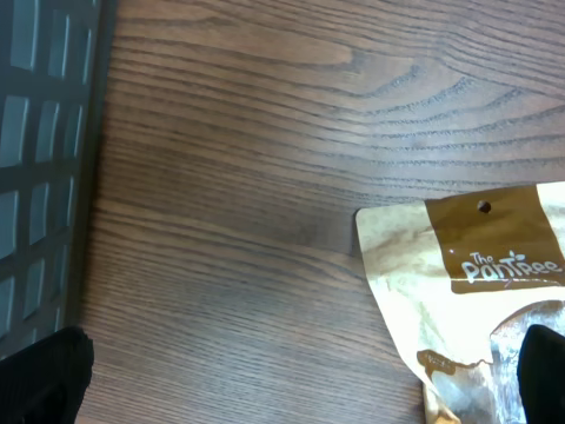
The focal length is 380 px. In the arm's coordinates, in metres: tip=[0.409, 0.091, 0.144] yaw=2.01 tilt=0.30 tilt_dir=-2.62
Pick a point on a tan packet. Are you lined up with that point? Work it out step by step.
Tan packet: pixel (487, 260)
Spot straight below the gripper: (301, 229)
Error right in the image ≈ 0.104 m
Error up in the image ≈ -0.010 m
Image right, in the arm's axes = (cos(yaw), sin(yaw)) = (cos(2.01), sin(2.01)) = (-0.425, 0.905)
Image up, in the arm's axes = (-sin(yaw), cos(yaw)) = (-0.905, -0.425)
Move = error right · image right + error up · image up = 0.104 · (-0.425, 0.905) + (-0.010) · (-0.905, -0.425) = (-0.035, 0.098) m
Target = tip + move = (0.409, 0.091) + (-0.035, 0.098) = (0.374, 0.189) m
Length of the move = √((-0.035)² + 0.098²) = 0.104 m
Lined up (within 0.02 m)? 0.104 ≥ 0.02, so no
